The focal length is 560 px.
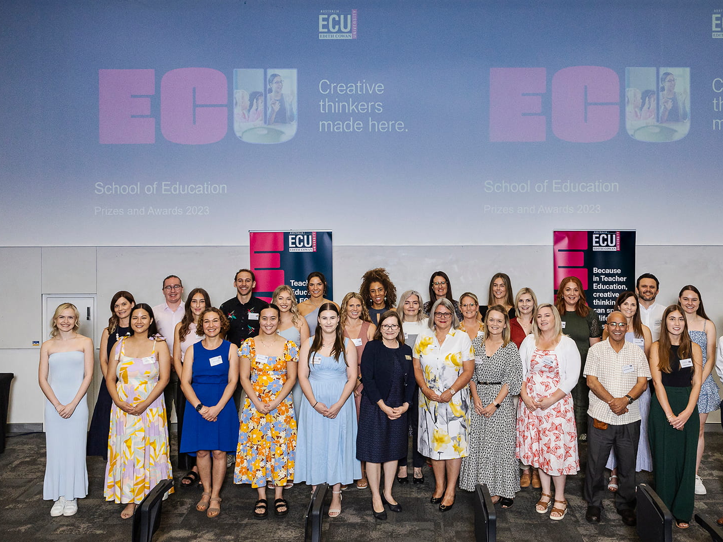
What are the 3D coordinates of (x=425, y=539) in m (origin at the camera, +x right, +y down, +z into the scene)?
(0.44, 1.85, 3.80)

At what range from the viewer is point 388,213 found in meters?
6.47

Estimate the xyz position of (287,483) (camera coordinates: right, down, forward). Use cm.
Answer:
(-63, 185, 490)

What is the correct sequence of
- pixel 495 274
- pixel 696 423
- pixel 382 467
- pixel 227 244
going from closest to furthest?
pixel 696 423 → pixel 382 467 → pixel 495 274 → pixel 227 244

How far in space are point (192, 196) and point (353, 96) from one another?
221 centimetres

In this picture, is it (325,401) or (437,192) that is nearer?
(325,401)

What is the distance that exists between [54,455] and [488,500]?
3368 millimetres

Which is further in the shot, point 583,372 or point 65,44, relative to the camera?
point 65,44

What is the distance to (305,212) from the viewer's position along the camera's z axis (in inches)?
257

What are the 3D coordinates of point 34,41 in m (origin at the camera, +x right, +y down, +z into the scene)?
(-3.72, -2.63, 6.75)

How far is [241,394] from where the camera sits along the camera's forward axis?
5668mm

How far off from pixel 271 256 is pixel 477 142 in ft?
8.93

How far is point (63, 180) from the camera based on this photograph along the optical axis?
6.76 meters

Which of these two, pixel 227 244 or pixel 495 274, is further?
pixel 227 244

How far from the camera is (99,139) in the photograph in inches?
265

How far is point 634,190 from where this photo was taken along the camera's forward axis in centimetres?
617

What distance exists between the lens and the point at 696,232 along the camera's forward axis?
20.1 feet

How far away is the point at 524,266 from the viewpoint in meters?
6.25

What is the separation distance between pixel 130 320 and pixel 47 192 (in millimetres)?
3175

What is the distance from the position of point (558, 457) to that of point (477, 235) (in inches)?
117

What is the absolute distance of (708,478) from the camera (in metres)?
4.70

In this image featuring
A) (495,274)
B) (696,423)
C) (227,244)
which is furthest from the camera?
(227,244)

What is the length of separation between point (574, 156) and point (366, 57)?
2666mm
